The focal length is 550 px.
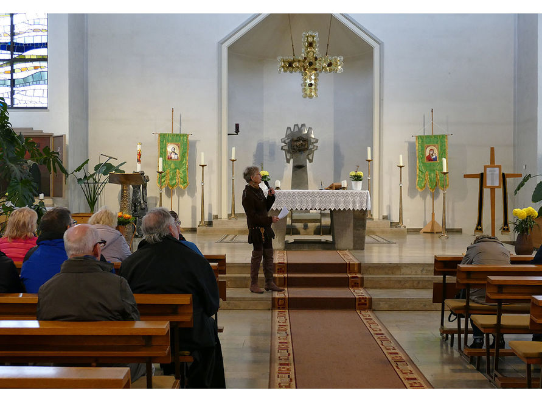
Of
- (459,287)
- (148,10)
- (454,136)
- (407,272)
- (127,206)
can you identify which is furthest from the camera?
(454,136)

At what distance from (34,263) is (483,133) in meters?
10.8

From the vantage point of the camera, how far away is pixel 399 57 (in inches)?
482

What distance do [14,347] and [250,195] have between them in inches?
144

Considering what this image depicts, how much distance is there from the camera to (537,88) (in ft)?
35.9

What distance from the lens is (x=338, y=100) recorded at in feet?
44.8

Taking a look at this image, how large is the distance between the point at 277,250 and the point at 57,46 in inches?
257

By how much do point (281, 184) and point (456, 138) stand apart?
410 centimetres

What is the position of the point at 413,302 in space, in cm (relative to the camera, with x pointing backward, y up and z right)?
(-616, -110, 158)

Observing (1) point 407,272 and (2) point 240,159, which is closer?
(1) point 407,272

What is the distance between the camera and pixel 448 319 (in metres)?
5.28

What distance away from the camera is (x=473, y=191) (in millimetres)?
12223

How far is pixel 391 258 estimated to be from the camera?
296 inches

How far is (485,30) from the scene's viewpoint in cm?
1213

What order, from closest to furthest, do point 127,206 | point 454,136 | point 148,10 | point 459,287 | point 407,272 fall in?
point 148,10 → point 459,287 → point 407,272 → point 127,206 → point 454,136

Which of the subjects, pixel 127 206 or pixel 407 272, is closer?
pixel 407 272

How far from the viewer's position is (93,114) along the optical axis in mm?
12221

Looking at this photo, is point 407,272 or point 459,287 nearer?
point 459,287

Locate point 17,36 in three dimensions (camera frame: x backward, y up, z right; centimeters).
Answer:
(-1153, 348, -527)

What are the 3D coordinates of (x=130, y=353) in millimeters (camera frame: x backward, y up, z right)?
(-2550, -690, -646)

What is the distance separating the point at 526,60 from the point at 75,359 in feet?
37.5

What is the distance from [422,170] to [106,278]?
33.5 ft

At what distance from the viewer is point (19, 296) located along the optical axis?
10.2 ft
